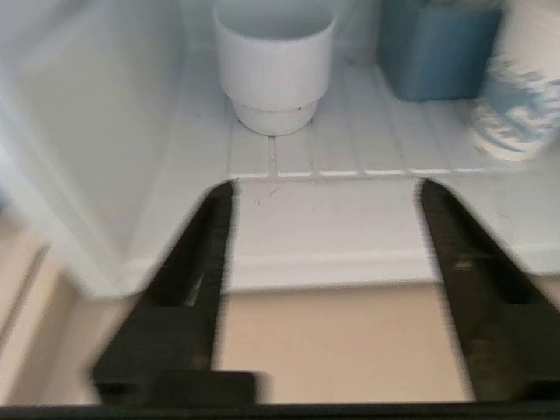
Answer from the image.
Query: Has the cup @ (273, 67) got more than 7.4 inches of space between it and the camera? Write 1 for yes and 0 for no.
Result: 1
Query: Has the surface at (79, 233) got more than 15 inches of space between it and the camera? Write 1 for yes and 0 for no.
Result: 0
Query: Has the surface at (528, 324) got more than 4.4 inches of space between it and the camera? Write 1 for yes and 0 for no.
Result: 0
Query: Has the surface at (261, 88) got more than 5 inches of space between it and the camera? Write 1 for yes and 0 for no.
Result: 1
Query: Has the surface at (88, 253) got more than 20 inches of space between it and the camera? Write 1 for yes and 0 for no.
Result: 0
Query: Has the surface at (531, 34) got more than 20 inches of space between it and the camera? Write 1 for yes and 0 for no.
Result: 0
